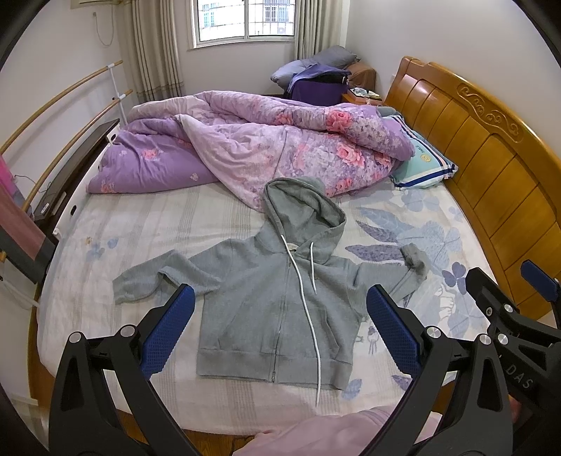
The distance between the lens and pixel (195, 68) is 2180 millimetres.
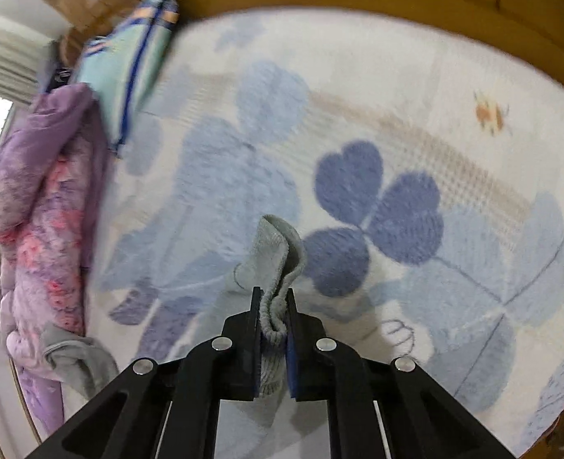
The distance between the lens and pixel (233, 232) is 275 millimetres.
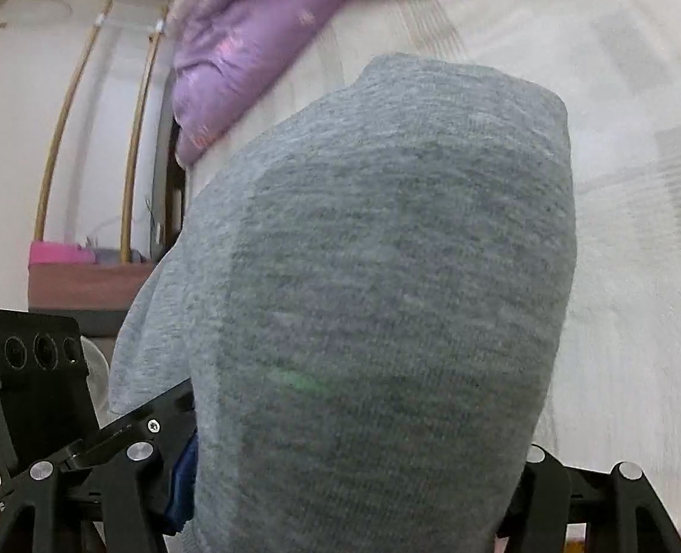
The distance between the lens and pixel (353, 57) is 534 millimetres.
